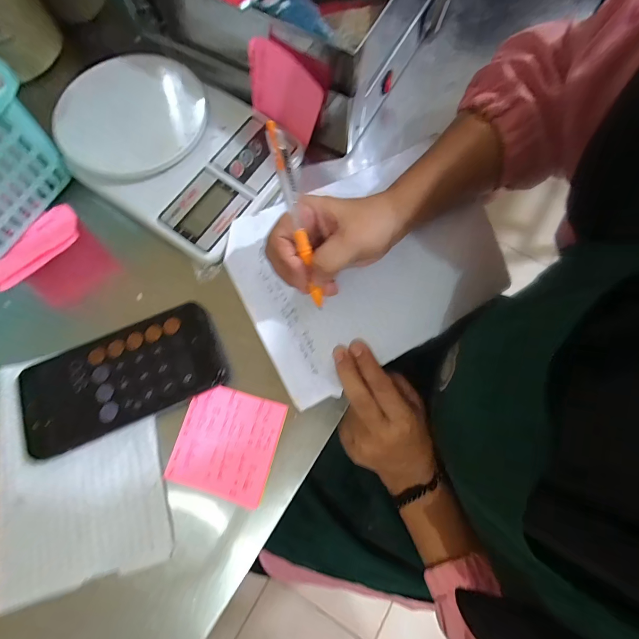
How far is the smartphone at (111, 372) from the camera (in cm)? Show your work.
Edge pixels: (22, 423), (219, 338)
Real size across the view ≈ 17.6 cm
Apparent size = √((219 − 22)² + (423 − 338)²) = 215 px
Focal length ≈ 330 px
Distance from the camera = focal length × real size / apparent size = 330 × 17.6 / 215 = 27.0 cm
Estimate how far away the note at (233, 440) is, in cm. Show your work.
Edge pixels: (242, 391), (208, 495)
Real size across the view ≈ 8.5 cm
Apparent size = √((242 − 208)² + (495 − 391)²) = 109 px
Distance from the camera = focal length × real size / apparent size = 330 × 8.5 / 109 = 25.7 cm
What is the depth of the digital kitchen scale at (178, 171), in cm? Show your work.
Edge pixels: (72, 80), (261, 209)
Real size across the view ≈ 21.3 cm
Apparent size = √((261 − 72)² + (209 − 80)²) = 229 px
Distance from the camera = focal length × real size / apparent size = 330 × 21.3 / 229 = 30.7 cm
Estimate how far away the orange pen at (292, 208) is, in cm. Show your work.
Edge pixels: (271, 119), (319, 307)
Real size across the view ≈ 13.9 cm
Apparent size = √((319 − 271)² + (307 − 119)²) = 194 px
Distance from the camera = focal length × real size / apparent size = 330 × 13.9 / 194 = 23.6 cm
